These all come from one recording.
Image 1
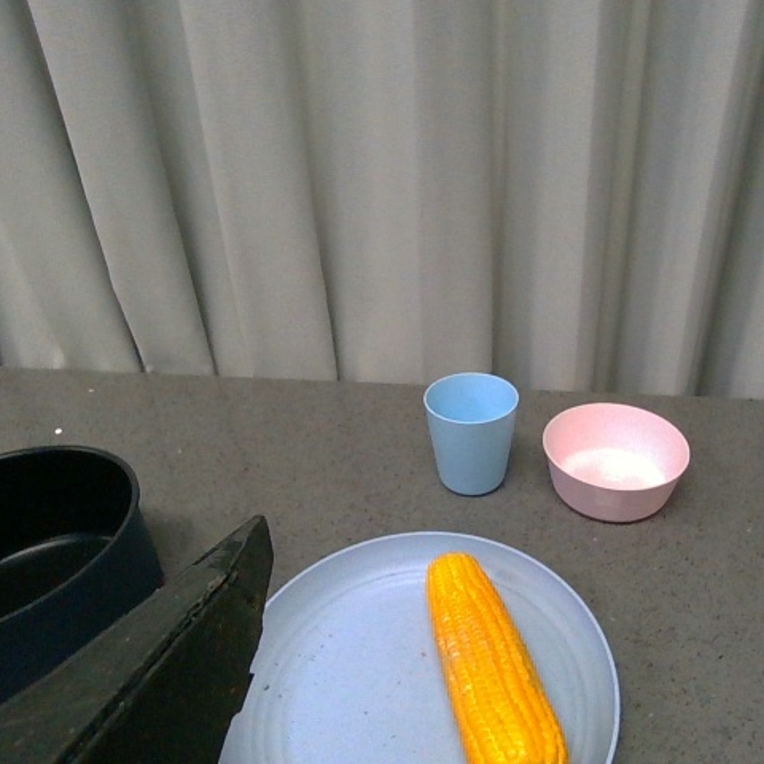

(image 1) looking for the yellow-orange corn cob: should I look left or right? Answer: Right
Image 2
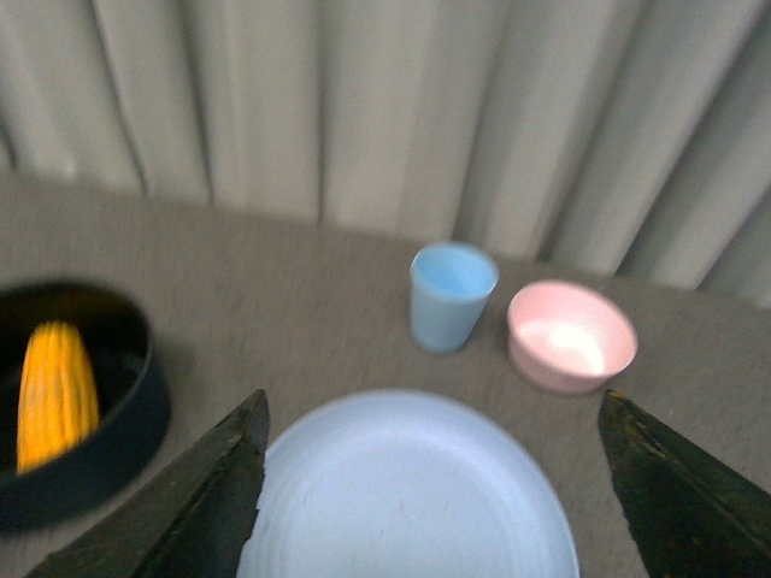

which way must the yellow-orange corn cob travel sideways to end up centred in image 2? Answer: Right
